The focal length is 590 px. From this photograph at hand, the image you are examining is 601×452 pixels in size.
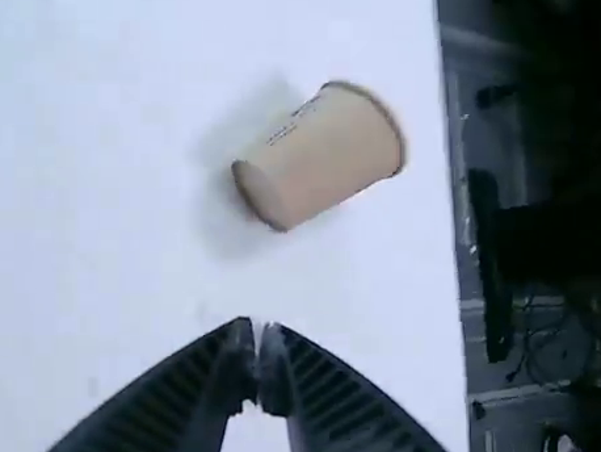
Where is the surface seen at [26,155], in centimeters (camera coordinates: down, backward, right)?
(-3.7, -30.9, -14.5)

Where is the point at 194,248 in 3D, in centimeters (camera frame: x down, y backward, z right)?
(1.4, -36.3, -6.5)

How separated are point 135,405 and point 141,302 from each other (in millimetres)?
246

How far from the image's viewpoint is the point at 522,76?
1893mm

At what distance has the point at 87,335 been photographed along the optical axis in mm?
318

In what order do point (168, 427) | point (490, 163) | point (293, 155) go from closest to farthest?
point (168, 427) < point (293, 155) < point (490, 163)

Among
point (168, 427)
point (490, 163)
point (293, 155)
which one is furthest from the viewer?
point (490, 163)

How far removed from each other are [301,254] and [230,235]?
0.187 ft

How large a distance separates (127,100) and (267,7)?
128mm

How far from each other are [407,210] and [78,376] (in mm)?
277

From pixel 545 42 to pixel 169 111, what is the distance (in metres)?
1.898

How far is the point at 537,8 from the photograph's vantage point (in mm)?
1948

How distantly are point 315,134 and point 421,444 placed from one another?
0.280 m

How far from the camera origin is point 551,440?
1.769 meters

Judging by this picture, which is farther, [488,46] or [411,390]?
[488,46]

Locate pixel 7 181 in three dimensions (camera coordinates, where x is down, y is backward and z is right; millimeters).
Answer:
(-23, -302, -152)

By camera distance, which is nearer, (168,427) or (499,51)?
(168,427)

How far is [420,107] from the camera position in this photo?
49.7 centimetres

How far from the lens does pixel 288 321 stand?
15.68 inches

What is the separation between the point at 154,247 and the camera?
347mm

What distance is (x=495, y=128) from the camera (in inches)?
70.53

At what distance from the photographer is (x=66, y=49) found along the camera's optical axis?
0.328m

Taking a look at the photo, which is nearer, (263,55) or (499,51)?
(263,55)
